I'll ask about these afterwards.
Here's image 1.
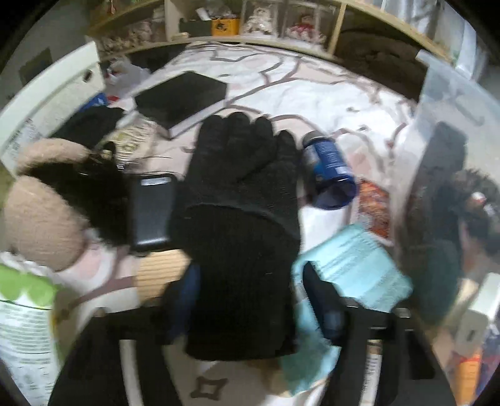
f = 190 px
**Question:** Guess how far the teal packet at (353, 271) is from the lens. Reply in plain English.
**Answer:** From the lens, the teal packet at (353, 271) is about 117 millimetres away.

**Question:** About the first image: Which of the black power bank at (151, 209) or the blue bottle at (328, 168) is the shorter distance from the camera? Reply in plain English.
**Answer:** Measured from the camera, the closer of the black power bank at (151, 209) and the blue bottle at (328, 168) is the black power bank.

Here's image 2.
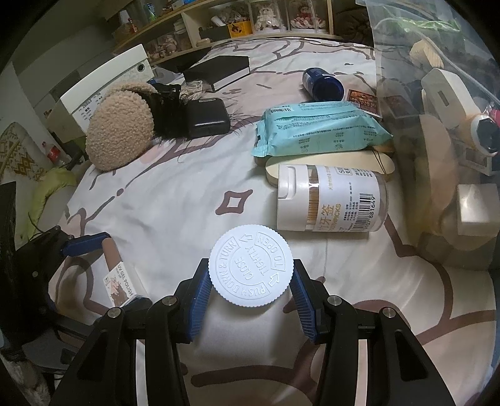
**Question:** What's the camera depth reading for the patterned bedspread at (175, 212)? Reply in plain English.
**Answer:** The patterned bedspread at (175, 212) lies at roughly 176 millimetres from the camera.

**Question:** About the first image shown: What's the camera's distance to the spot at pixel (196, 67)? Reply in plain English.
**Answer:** From where the picture was taken, the spot at pixel (196, 67) is about 326 millimetres away.

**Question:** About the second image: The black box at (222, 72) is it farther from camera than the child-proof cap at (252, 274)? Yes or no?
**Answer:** yes

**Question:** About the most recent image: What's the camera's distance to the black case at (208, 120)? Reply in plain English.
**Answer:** Seen from the camera, the black case at (208, 120) lies at a depth of 233 millimetres.

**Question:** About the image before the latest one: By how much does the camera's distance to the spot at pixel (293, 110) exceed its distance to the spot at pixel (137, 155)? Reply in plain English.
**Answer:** The distance from the camera to the spot at pixel (293, 110) exceeds that to the spot at pixel (137, 155) by 104 millimetres.

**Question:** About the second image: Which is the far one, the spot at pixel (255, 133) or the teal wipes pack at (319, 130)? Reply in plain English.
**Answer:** Given the spot at pixel (255, 133) and the teal wipes pack at (319, 130), the farther one from the lens is the spot at pixel (255, 133).

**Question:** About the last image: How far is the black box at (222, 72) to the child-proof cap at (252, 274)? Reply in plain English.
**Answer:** The black box at (222, 72) and the child-proof cap at (252, 274) are 374 millimetres apart.

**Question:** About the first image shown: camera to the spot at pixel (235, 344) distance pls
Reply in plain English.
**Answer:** Measured from the camera, the spot at pixel (235, 344) is 89 millimetres away.

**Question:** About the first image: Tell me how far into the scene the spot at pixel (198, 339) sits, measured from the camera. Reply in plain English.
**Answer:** The camera sees the spot at pixel (198, 339) at a depth of 89 millimetres.

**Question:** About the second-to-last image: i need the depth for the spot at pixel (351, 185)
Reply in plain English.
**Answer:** The spot at pixel (351, 185) is at a depth of 165 millimetres.

